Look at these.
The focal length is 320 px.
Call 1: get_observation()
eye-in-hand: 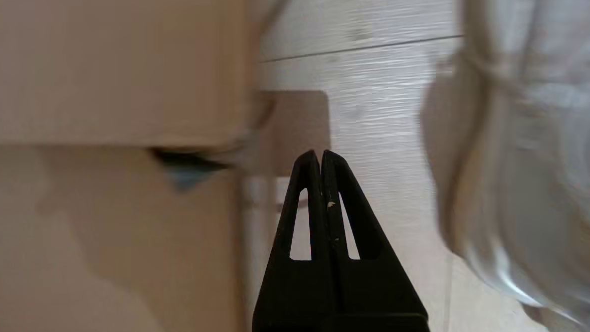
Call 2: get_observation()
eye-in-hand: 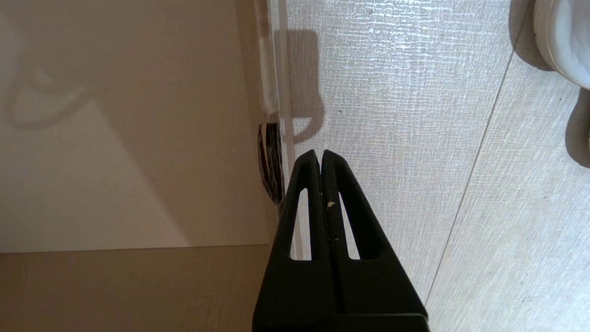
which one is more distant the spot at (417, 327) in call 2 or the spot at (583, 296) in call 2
the spot at (583, 296) in call 2
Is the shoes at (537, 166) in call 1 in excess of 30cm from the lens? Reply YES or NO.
NO
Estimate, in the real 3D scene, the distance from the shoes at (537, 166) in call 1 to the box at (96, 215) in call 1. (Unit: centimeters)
25.2cm
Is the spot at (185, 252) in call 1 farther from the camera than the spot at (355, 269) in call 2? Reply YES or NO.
YES
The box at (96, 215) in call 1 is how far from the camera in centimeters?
18.8cm
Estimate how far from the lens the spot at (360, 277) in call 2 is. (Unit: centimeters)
7.7cm
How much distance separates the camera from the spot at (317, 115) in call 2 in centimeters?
21.3cm
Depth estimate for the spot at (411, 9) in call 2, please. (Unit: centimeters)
17.7cm
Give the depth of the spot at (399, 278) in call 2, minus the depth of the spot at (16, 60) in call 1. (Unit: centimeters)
-7.7cm
